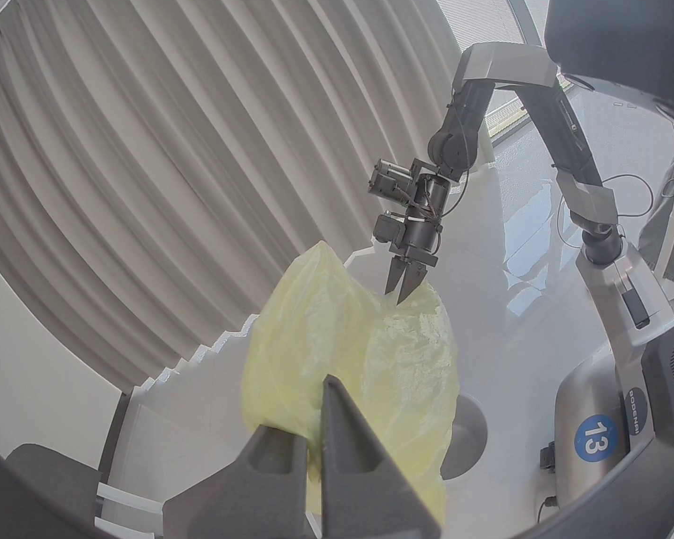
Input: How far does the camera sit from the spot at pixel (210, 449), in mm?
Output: 950
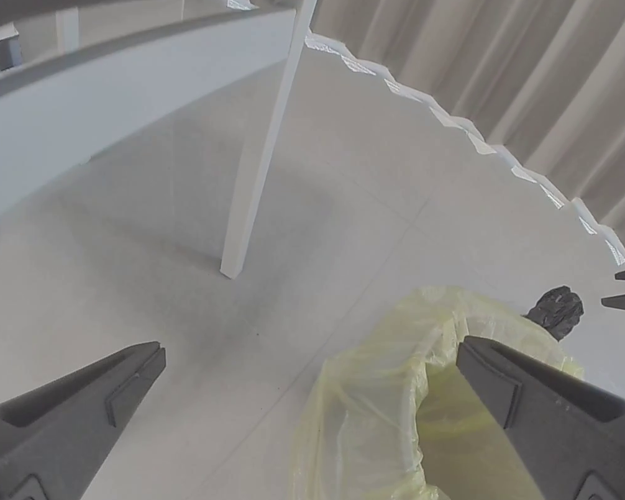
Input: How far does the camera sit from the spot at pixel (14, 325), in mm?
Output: 368
